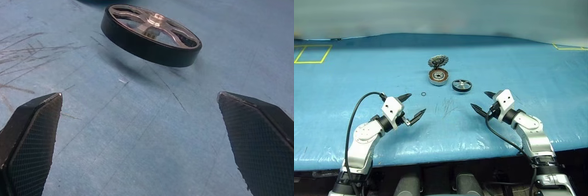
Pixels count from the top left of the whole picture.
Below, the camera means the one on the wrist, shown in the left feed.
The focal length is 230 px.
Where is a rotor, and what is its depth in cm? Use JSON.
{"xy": [151, 40], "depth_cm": 16.0}
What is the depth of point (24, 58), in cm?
17.8
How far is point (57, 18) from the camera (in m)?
0.220
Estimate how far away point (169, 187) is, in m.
0.131
